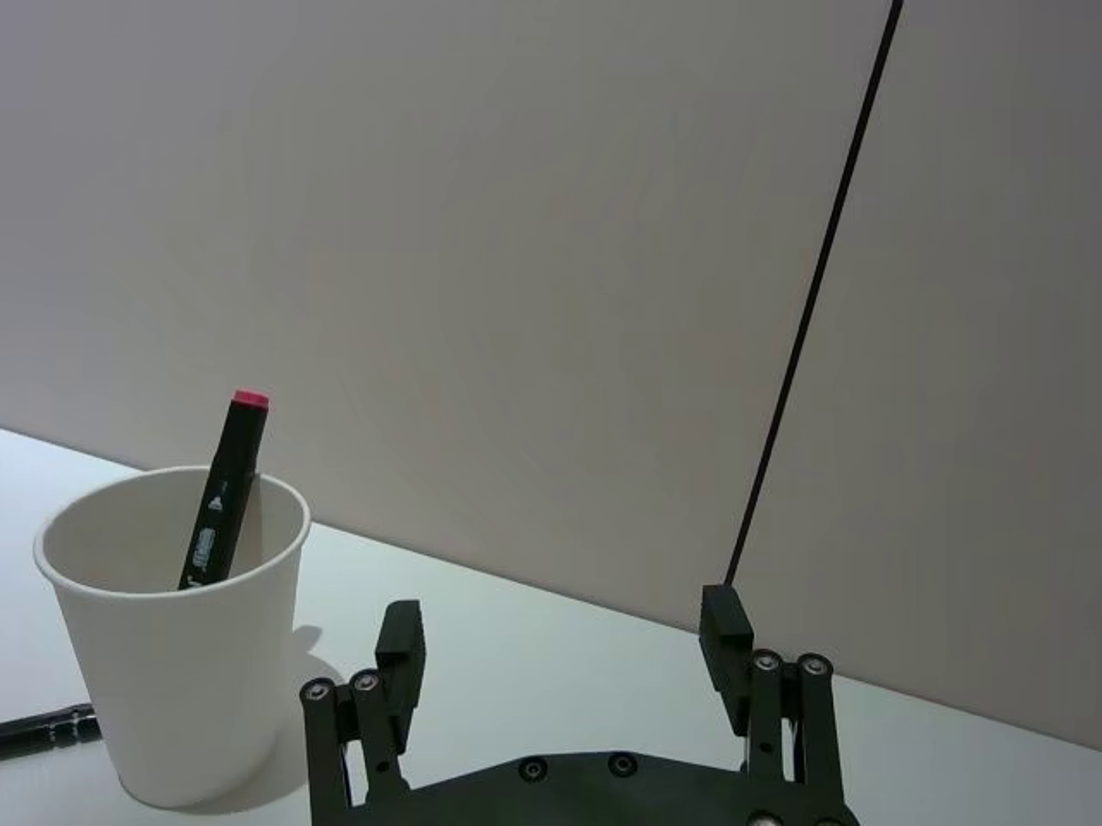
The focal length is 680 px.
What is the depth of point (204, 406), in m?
0.468
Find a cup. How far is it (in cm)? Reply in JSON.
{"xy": [171, 647], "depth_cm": 23.6}
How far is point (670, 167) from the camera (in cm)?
32.2
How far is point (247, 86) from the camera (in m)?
0.370
